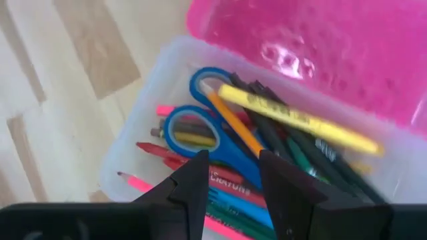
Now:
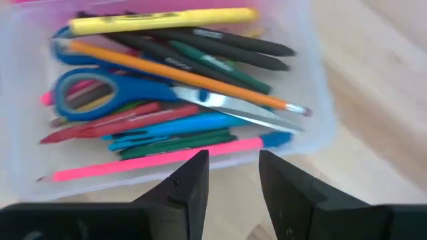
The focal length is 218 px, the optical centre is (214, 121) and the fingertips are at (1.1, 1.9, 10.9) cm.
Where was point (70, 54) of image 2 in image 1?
[199, 91]
